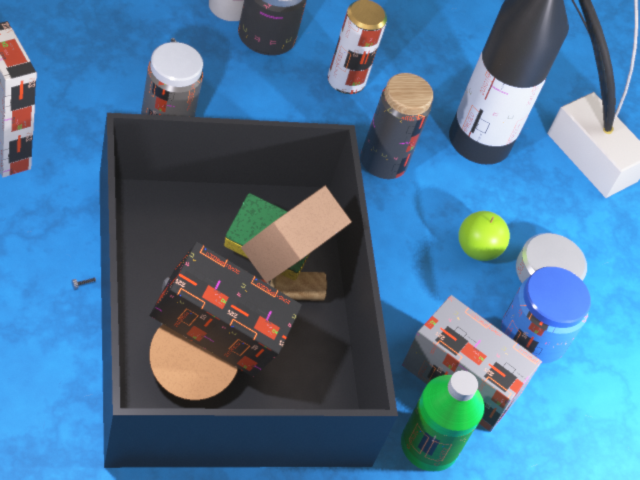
Q1. Can you tell if point column 361, row 309 is more than 10 feet away from the camera? Return a boolean.
A1. false

Q2. Can you tell if point column 356, row 191 is more than 10 feet away from the camera? Return a boolean.
A2. false

Q3. Can you tell if the coaster at column 187, row 366 is more than 12 feet away from the camera? Return a boolean.
A3. false

Q4. Can you tell if the box at column 15, row 104 is more than 9 feet away from the camera? Return a boolean.
A4. false

Q5. Can you tell if the can at column 357, row 46 is more than 10 feet away from the camera? Return a boolean.
A5. false

